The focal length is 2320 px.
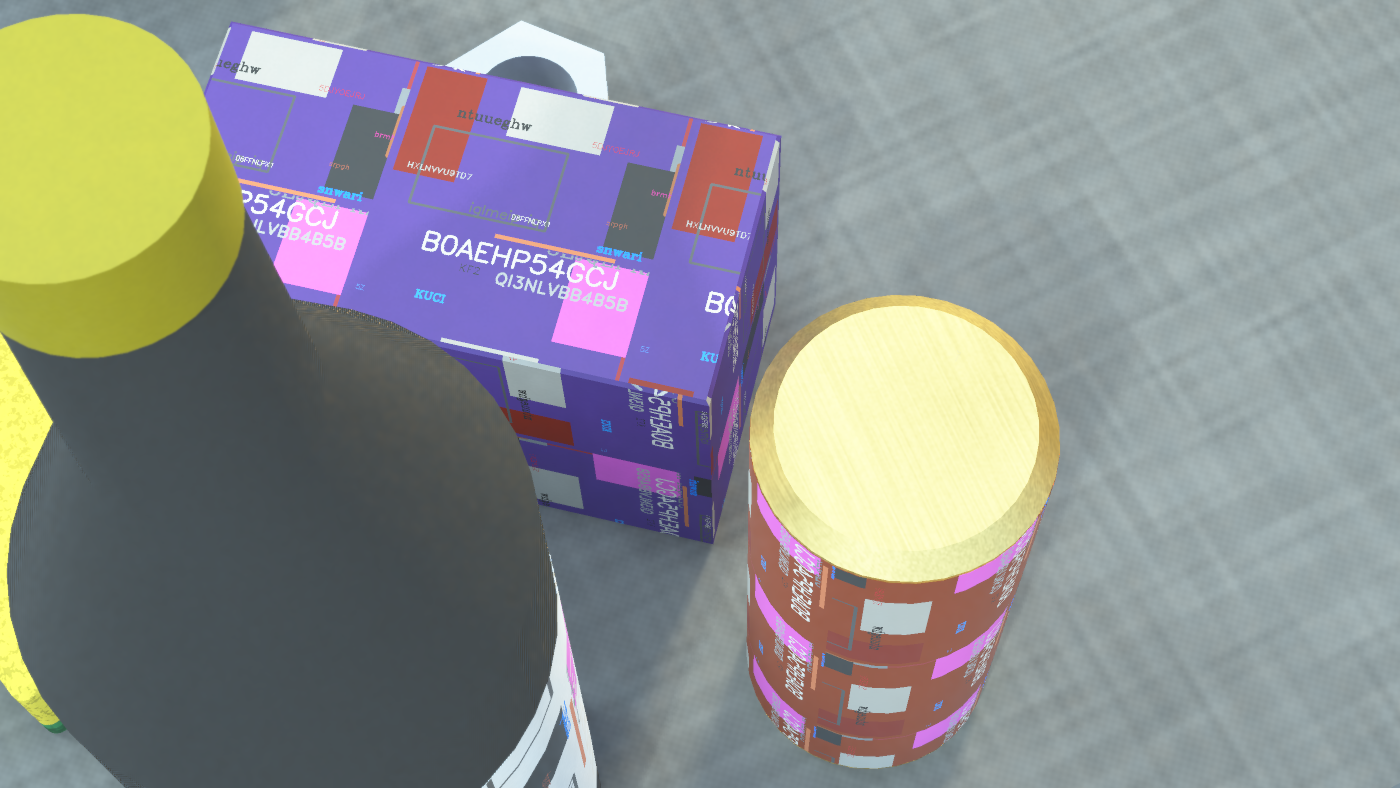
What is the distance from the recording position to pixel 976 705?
512mm

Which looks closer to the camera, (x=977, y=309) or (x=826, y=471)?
(x=826, y=471)

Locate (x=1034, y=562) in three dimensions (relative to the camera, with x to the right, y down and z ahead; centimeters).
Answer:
(7.6, 3.8, 52.4)

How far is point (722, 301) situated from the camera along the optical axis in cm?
46.1

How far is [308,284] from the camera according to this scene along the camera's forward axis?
46.4 centimetres

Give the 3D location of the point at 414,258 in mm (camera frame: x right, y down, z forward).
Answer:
(-57, -27, 466)

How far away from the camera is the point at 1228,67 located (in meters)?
0.575

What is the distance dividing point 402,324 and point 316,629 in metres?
0.171

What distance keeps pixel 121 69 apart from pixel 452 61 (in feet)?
1.081

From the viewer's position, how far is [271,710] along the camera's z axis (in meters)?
0.303

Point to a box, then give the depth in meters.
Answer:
(526, 253), 0.466 meters

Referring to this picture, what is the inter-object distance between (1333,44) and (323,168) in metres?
0.259

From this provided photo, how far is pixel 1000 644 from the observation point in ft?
1.696

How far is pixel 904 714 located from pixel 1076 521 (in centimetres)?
8.6

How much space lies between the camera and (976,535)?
0.385 m

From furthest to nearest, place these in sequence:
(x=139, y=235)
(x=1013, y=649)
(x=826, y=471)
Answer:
(x=1013, y=649)
(x=826, y=471)
(x=139, y=235)

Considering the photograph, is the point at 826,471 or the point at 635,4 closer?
the point at 826,471

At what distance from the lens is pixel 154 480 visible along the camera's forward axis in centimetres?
26.6
